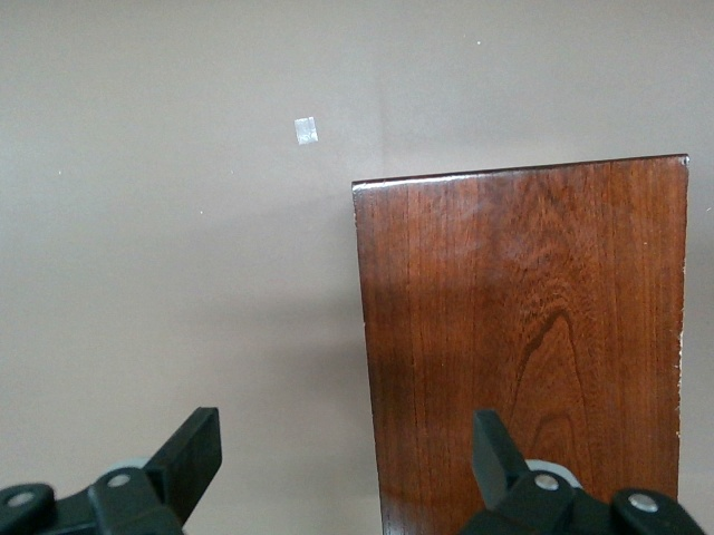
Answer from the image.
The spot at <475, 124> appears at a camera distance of 21in.
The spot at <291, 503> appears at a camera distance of 24in.
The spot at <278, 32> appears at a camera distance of 20in.
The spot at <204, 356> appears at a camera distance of 23in.
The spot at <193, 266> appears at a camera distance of 22in.
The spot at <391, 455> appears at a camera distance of 15in.
